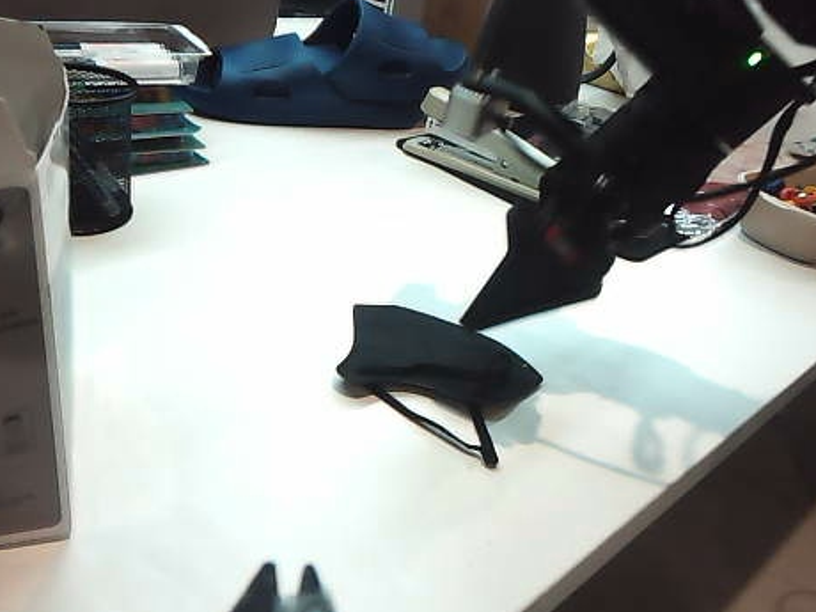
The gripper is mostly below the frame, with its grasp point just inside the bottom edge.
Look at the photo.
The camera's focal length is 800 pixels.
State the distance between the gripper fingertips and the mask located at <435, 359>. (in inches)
15.6 in.
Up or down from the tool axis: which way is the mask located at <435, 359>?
Down.
